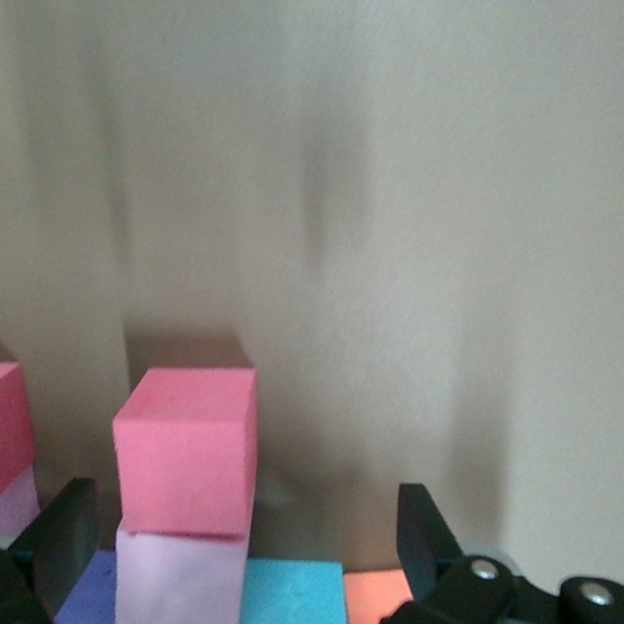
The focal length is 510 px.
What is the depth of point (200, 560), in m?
0.240
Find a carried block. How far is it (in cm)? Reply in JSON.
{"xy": [287, 593], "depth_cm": 28.6}
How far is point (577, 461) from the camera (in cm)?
28.6
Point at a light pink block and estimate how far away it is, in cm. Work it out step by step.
Location: (176, 581)
Edges: (118, 575), (243, 584)
Span in pixels = √((243 − 118)² + (584 − 575)²) = 125 px
Actual span ≈ 6.1 cm
Distance = focal length × actual span / span in pixels = 510 × 6.1 / 125 = 24.9 cm
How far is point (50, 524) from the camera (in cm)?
12.3
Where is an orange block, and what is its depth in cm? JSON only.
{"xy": [375, 594], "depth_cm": 30.3}
